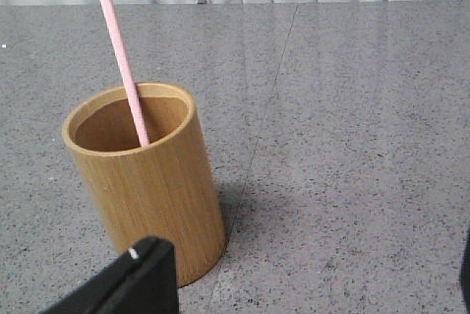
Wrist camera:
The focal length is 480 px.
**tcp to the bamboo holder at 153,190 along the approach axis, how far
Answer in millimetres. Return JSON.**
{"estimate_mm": 172}

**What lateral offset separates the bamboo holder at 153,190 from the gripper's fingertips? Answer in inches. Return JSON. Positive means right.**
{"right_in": -3.9}

